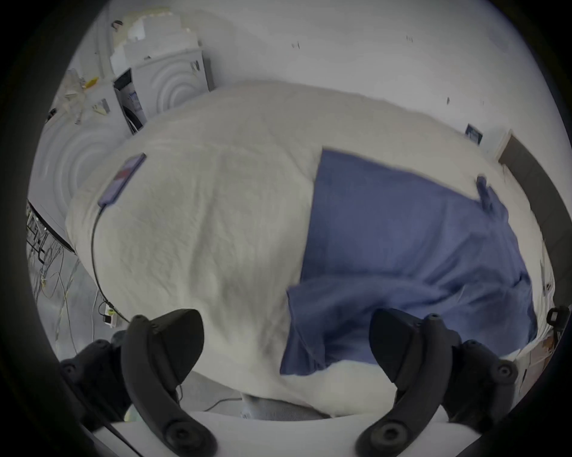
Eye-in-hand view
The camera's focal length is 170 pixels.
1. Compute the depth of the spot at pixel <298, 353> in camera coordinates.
about 12 centimeters
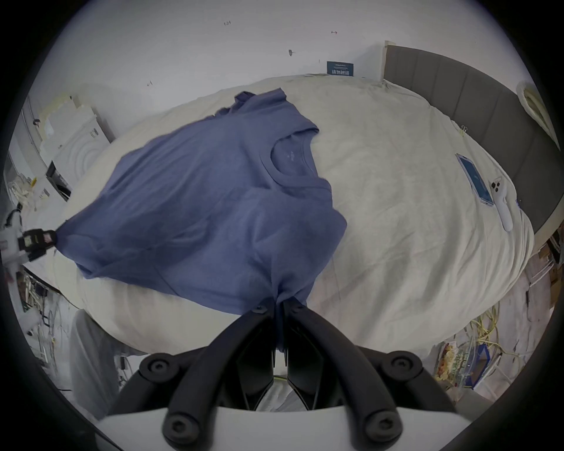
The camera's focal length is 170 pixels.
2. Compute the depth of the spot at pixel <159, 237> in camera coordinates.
about 20 centimeters
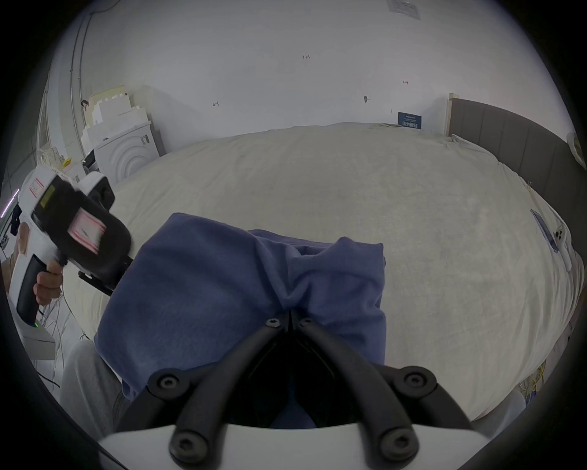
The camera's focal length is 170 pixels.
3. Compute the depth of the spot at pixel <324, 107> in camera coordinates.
about 87 centimeters
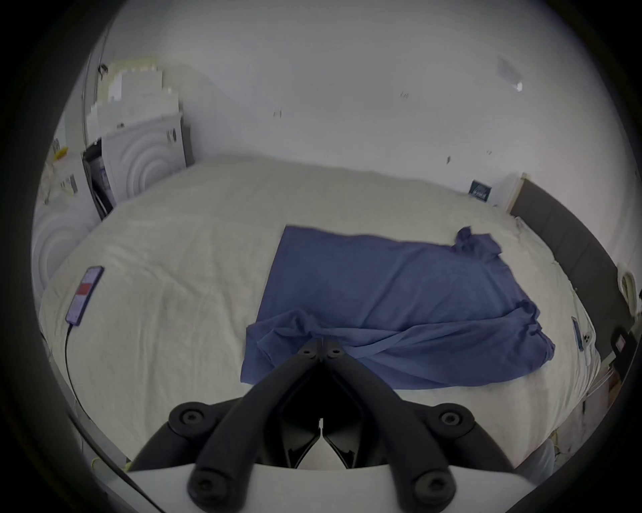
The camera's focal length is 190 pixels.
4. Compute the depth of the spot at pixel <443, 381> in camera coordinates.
about 19 centimeters
